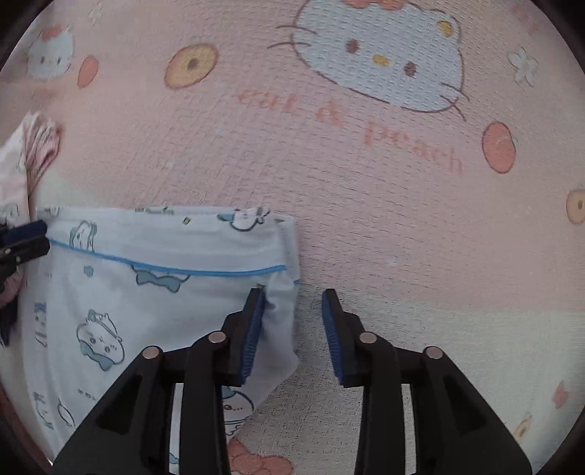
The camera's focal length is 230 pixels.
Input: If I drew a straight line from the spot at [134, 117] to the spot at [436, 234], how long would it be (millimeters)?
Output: The direct distance between the spot at [134, 117] and the spot at [436, 234] works out to 272 mm.
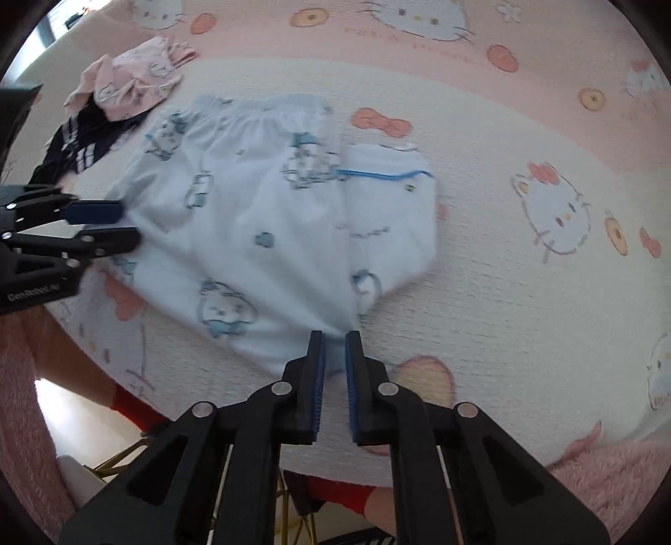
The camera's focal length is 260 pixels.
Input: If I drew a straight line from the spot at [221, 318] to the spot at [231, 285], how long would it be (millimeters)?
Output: The direct distance between the spot at [221, 318] and the spot at [231, 285] works out to 17 mm.
